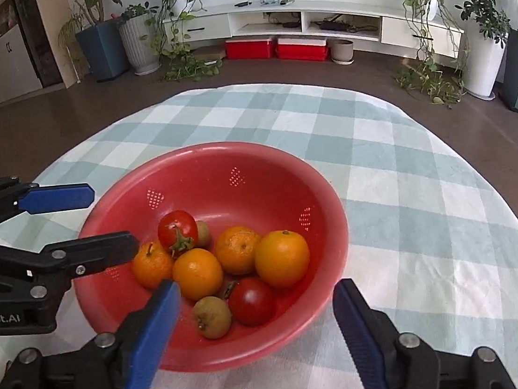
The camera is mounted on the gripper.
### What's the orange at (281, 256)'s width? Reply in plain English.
Roughly 0.037 metres.

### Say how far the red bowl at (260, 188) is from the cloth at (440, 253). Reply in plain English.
roughly 0.173 metres

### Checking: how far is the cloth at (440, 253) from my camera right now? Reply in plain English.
Roughly 0.213 metres.

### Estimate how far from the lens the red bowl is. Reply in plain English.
The red bowl sits about 0.253 metres away.

